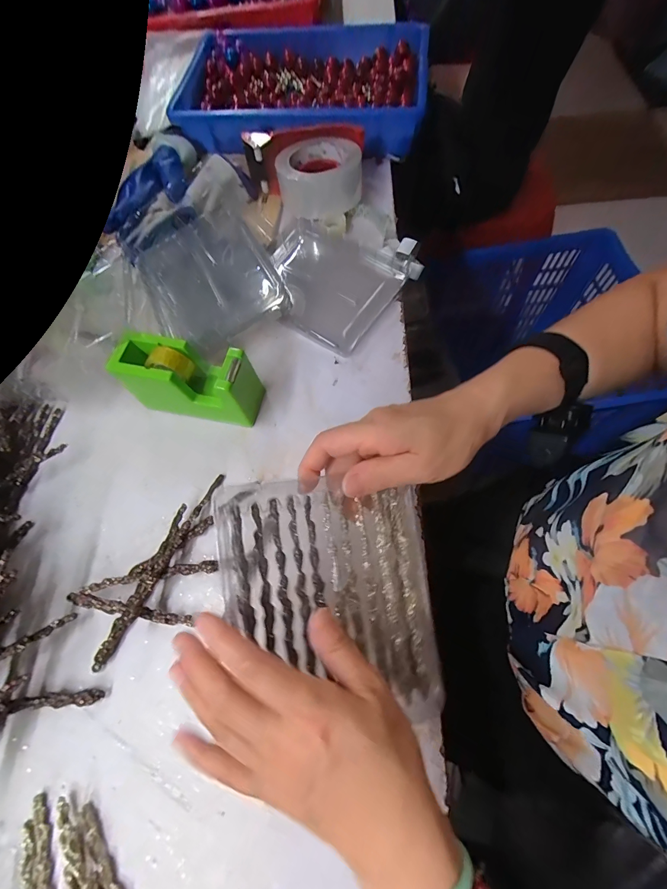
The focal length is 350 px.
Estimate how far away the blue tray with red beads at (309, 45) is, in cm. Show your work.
Edge pixels: (175, 91), (428, 91)
Actual size ≈ 38.4 cm
Size in pixels = 428 - 175 = 253 px
Distance from the camera = focal length × actual size / size in pixels = 350 × 38.4 / 253 = 53.1 cm
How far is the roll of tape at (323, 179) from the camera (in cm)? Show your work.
Edge pixels: (277, 179), (362, 179)
Actual size ≈ 11.5 cm
Size in pixels = 362 - 277 = 85 px
Distance from the camera = focal length × actual size / size in pixels = 350 × 11.5 / 85 = 47.4 cm
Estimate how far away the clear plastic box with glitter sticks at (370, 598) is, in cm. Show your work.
Edge pixels: (413, 489), (414, 724)
Actual size ≈ 17.2 cm
Size in pixels = √((414 - 413)² + (724 - 489)²) = 235 px
Distance from the camera = focal length × actual size / size in pixels = 350 × 17.2 / 235 = 25.6 cm
